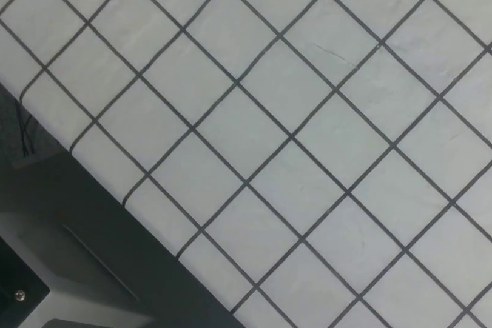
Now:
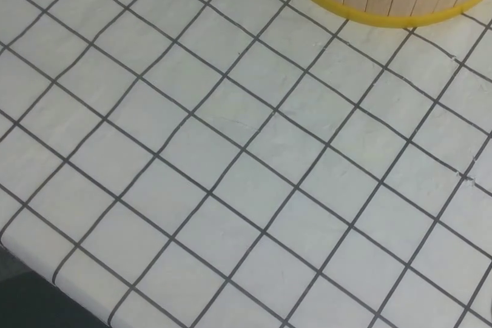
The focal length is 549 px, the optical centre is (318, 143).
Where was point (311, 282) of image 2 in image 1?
[394, 259]
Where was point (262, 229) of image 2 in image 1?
[347, 189]
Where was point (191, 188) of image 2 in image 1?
[272, 128]
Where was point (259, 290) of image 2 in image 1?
[335, 257]
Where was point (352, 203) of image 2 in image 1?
[458, 175]
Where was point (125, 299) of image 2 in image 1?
[194, 240]
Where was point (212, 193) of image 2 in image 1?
[294, 137]
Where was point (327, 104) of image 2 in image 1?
[448, 42]
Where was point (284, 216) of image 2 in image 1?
[373, 178]
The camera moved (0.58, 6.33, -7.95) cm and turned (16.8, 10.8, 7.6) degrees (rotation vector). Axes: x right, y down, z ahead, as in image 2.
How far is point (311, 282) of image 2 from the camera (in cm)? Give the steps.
Same point in image 1: (394, 259)
Lens distortion: small
With the camera's turn undone = (394, 259) rotated by (-16.8, -10.8, -7.6) degrees = (320, 436)
Parallax in y = 436 - 282 = 154 px
Pixels from centre = 436 - 143 = 293 px
Depth = (focal length * move down - pixels from centre * move ahead) / parallax = (549 * 6.33 - 293 * (-7.95)) / 154 = (3475.17 - (-2329.35)) / 154 = 5804.52 / 154 = 37.7 cm
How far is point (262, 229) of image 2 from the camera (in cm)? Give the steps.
Same point in image 1: (347, 189)
Lens distortion: small
With the camera's turn undone = (347, 189) rotated by (-16.8, -10.8, -7.6) degrees = (259, 364)
Parallax in y = 364 - 229 = 135 px
Pixels from centre = 364 - 143 = 221 px
Depth = (focal length * move down - pixels from centre * move ahead) / parallax = (549 * 6.33 - 221 * (-7.95)) / 135 = (3475.17 - (-1756.95)) / 135 = 5232.12 / 135 = 38.8 cm
